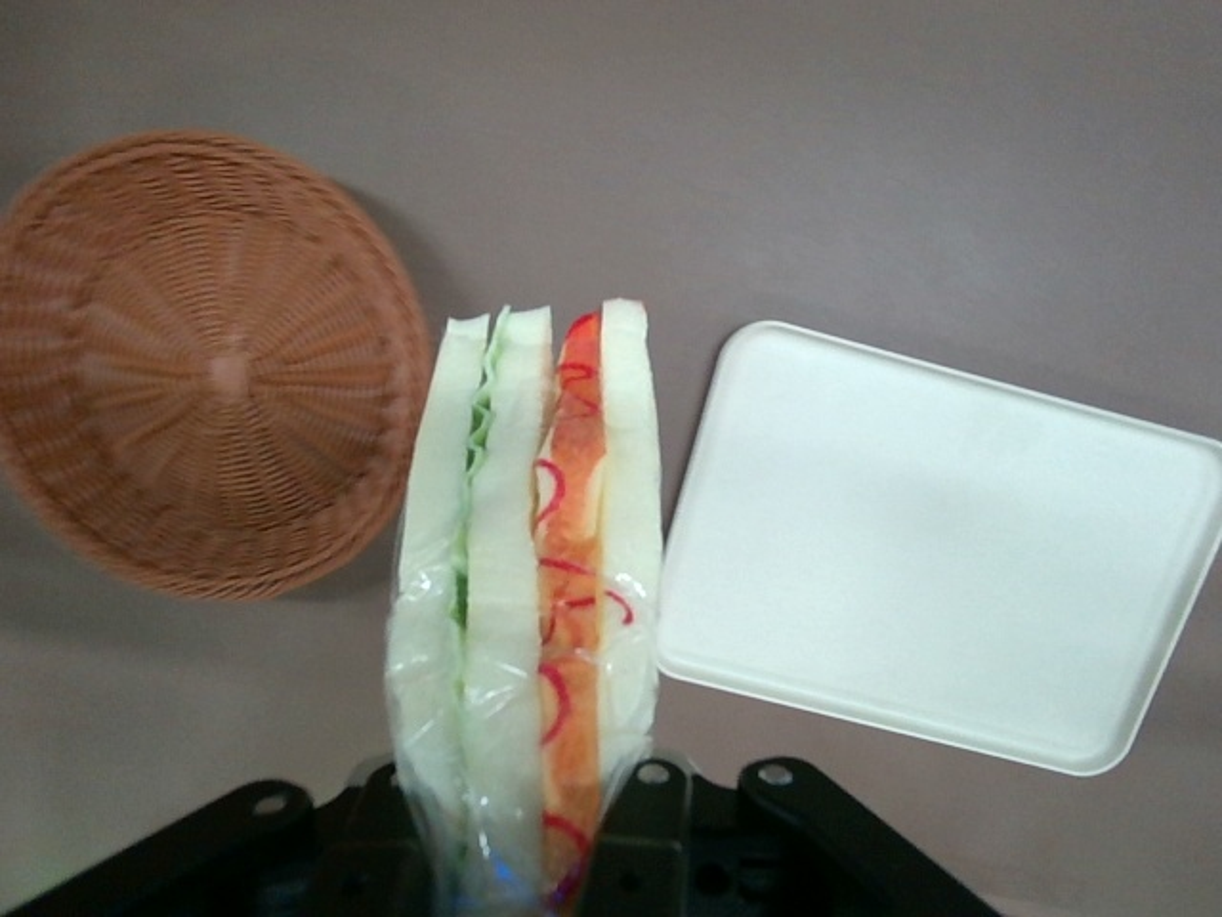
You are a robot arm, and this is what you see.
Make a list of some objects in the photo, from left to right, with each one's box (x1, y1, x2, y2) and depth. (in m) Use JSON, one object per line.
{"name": "brown wicker basket", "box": [0, 132, 432, 598], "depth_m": 0.500}
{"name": "white plastic tray", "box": [659, 323, 1222, 776], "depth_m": 0.529}

